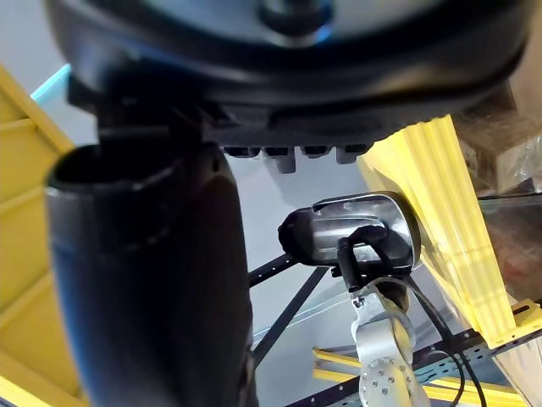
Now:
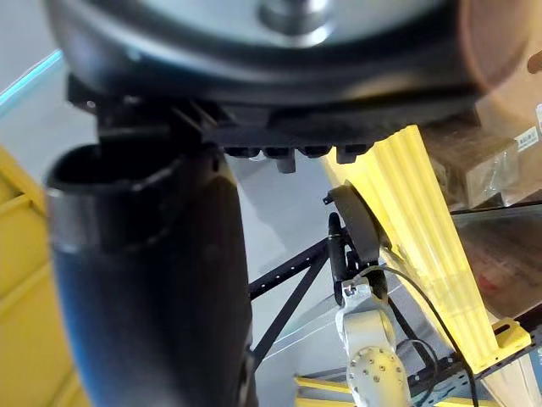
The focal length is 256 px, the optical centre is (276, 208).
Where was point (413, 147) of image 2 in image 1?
[444, 131]
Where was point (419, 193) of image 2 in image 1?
[448, 178]
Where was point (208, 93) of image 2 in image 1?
on the gripper
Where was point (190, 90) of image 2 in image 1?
on the gripper
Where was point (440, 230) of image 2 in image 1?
[467, 214]
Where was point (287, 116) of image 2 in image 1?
on the gripper
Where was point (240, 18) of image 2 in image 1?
moved
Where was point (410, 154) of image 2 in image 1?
[441, 139]
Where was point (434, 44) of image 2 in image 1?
on the gripper
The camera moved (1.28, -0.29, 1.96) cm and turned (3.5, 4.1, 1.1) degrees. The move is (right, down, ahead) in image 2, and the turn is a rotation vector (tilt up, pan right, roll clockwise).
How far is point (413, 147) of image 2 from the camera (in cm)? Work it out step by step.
In image 1: (444, 131)
Lens distortion: small
With the camera's turn undone = (444, 131) rotated by (-3.5, -4.1, -1.1) degrees = (415, 148)
Shift in x = 415 - 413 = 2 px, too small to triangulate
Estimated depth ~ 20.8 cm
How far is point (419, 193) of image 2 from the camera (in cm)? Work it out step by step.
In image 1: (448, 178)
Lens distortion: small
With the camera's turn undone = (448, 178) rotated by (-3.5, -4.1, -1.1) degrees = (421, 192)
Shift in x = 421 - 419 = 2 px, too small to triangulate
Estimated depth ~ 23.1 cm
